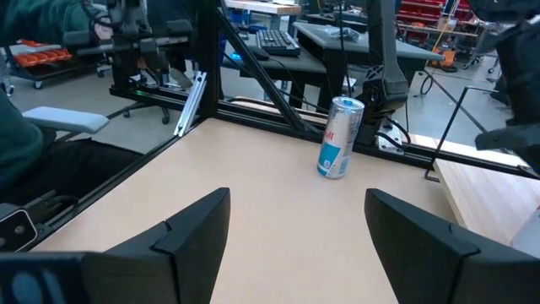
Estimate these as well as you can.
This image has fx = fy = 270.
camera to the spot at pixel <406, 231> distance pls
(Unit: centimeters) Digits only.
7.8
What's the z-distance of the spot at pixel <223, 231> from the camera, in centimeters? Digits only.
9.5
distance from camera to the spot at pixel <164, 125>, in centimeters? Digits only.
233.2
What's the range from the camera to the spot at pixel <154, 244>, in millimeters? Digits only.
62
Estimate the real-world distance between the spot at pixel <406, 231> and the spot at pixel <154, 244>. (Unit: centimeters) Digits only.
6.7
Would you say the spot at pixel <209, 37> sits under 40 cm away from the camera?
no
